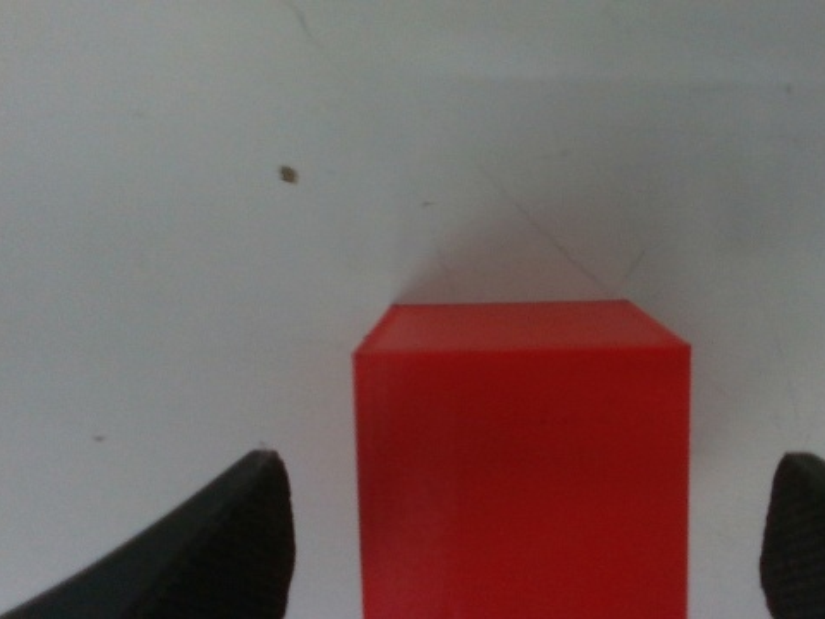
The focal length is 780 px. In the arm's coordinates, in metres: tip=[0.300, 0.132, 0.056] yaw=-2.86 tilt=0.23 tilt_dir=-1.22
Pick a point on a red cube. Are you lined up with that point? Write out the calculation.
Red cube: at (519, 454)
Spot straight below the gripper: (528, 513)
Error right in the picture ≈ -0.002 m
Error up in the picture ≈ 0.009 m
Picture right, in the arm's axes = (cos(yaw), sin(yaw)) = (cos(-2.86), sin(-2.86)) = (-0.961, -0.278)
Picture up, in the arm's axes = (-sin(yaw), cos(yaw)) = (0.278, -0.961)
Move = error right × picture right + error up × picture up = -0.002 × (-0.961, -0.278) + 0.009 × (0.278, -0.961) = (0.004, -0.008) m
Target = tip + move = (0.300, 0.132) + (0.004, -0.008) = (0.304, 0.124) m
Length of the move = √(0.004² + (-0.008)²) = 0.009 m
Lined up (within 0.02 m)? 0.009 < 0.02, so yes
